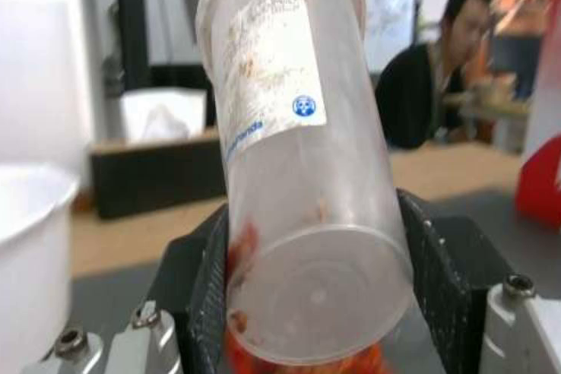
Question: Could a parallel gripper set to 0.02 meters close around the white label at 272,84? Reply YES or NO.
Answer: NO

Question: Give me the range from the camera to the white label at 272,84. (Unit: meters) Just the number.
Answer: 0.109

